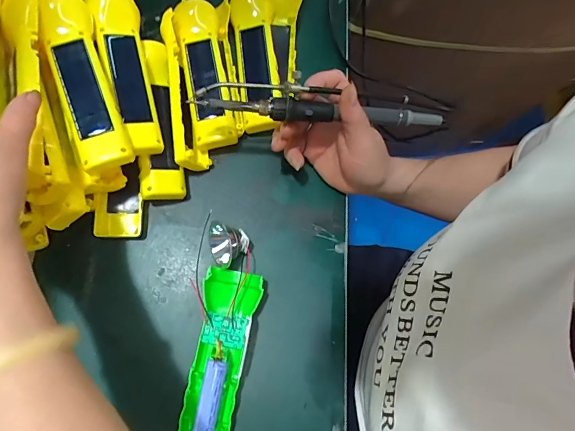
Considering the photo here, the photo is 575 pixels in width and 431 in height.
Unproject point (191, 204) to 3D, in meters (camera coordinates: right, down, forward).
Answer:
(-0.098, -0.011, 0.378)

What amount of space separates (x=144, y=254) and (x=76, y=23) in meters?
0.224

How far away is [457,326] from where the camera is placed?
24.5 centimetres

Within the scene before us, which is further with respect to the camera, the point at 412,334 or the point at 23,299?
the point at 412,334

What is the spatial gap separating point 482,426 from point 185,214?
287 millimetres

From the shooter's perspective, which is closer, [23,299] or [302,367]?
[23,299]

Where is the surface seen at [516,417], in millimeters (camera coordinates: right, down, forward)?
(112, 99, 197)

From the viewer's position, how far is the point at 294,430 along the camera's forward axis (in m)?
0.343

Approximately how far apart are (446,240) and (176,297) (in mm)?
242

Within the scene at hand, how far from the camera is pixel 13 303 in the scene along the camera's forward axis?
0.193 metres

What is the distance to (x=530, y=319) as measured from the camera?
219mm

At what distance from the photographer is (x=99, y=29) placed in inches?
13.57

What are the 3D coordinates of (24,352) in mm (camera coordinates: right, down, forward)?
(-131, 68, 183)

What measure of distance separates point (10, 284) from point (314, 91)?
24.9 centimetres

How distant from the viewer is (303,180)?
1.289ft

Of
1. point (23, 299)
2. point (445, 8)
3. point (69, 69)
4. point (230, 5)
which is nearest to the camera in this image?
point (23, 299)

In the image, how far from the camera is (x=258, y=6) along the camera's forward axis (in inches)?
16.91

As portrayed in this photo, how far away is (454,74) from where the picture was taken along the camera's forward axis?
0.845 m

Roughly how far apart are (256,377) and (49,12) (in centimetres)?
37.8

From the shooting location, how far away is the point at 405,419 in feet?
0.789

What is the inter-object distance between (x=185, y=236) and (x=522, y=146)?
0.323 m

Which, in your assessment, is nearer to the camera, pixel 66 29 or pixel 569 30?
pixel 66 29

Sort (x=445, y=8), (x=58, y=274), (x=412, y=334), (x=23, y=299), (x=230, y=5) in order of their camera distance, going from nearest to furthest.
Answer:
(x=23, y=299), (x=412, y=334), (x=58, y=274), (x=230, y=5), (x=445, y=8)
